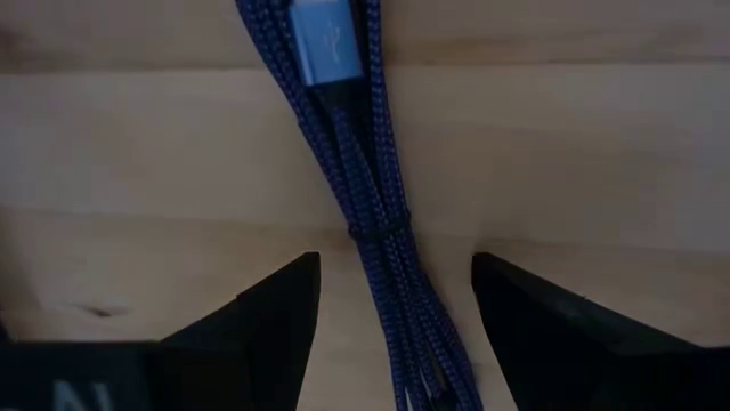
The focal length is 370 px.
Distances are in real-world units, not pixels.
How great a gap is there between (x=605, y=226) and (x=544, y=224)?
0.015 m

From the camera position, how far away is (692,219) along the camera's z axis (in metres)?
0.092

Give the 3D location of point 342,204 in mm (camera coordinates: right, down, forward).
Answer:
(-7, -1, 101)

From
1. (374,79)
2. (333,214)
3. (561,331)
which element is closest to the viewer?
(561,331)

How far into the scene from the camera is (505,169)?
3.76 inches

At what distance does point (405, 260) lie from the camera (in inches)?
4.16

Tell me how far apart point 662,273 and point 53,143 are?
18.6 centimetres

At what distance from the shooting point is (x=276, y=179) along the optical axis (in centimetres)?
10.9

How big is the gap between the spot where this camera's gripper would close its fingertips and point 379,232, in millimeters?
17

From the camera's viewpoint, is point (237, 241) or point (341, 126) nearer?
point (341, 126)

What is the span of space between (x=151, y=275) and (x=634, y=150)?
0.155 meters

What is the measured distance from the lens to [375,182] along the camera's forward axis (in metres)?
0.099

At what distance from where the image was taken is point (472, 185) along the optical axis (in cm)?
9.9

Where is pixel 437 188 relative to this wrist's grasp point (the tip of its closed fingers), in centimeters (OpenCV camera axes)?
(0.9, -2.4, -0.9)

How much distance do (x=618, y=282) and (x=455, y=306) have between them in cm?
4.6

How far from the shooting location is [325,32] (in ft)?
0.271

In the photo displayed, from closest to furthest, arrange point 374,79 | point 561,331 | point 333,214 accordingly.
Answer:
point 561,331, point 374,79, point 333,214

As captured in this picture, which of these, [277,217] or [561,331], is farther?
[277,217]

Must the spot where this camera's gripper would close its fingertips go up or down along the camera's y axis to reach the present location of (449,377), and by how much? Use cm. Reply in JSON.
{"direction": "down", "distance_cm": 3.4}

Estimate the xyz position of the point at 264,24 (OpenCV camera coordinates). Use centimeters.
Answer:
(-2.5, -4.4, 8.8)

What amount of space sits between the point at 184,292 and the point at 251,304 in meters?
0.077

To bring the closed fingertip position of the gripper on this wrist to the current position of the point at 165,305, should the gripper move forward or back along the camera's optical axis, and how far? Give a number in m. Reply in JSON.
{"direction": "forward", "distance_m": 0.029}

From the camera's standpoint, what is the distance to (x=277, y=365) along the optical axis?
2.74 inches

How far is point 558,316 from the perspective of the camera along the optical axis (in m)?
0.067

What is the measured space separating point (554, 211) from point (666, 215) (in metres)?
0.027

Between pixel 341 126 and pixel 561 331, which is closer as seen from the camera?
pixel 561 331

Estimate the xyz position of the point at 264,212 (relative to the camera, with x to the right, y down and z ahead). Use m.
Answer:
(-0.032, 0.001, 0.114)
